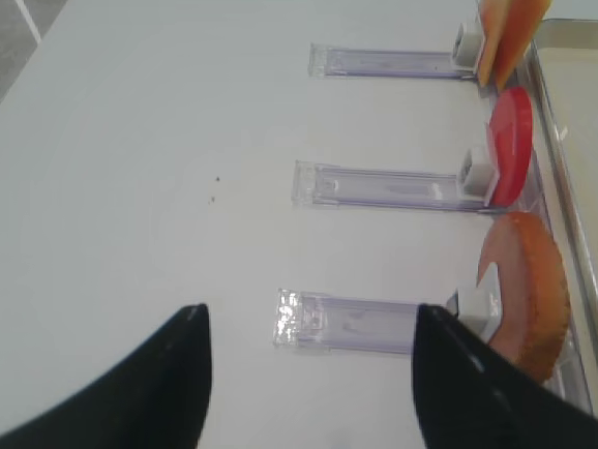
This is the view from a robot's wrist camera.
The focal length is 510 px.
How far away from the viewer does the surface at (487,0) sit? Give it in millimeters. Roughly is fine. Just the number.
418
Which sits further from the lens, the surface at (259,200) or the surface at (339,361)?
surface at (259,200)
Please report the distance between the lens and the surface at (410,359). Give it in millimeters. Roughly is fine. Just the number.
317
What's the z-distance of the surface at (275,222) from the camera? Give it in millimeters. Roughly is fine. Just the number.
379
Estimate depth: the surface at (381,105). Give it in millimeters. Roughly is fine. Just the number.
445
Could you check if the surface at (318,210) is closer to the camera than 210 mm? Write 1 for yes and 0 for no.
0
